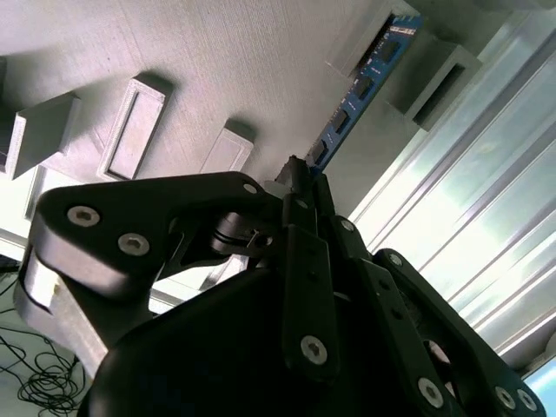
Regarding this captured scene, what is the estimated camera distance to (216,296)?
75 millimetres

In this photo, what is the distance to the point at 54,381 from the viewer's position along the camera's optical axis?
1.48 metres

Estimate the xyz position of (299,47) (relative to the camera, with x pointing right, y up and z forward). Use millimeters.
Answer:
(10, 74, 160)

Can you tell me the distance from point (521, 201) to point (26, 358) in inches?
70.60

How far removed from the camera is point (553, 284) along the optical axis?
9.70 inches

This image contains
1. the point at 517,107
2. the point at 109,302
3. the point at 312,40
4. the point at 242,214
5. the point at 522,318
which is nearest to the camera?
the point at 109,302

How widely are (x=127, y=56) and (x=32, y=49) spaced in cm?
4.4

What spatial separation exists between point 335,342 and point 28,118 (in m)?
0.15

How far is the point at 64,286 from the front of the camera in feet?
0.22

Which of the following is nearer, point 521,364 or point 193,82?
point 193,82

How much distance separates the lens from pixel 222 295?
0.08 m

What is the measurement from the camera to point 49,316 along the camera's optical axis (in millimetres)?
75

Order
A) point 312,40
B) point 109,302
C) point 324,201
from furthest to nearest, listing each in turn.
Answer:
point 312,40 → point 324,201 → point 109,302

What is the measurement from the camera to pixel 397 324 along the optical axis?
0.08 meters

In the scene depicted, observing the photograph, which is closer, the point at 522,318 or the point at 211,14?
the point at 211,14

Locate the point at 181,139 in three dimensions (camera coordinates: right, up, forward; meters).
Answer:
(-0.051, 0.035, 0.182)

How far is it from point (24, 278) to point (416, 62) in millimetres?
173

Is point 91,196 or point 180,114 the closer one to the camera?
point 91,196

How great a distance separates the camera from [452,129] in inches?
7.41

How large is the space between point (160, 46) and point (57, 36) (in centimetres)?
4.7

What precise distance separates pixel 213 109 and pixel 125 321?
129 millimetres

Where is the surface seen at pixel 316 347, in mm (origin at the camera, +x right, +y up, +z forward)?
(8, -27, 66)

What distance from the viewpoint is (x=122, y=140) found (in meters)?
0.17
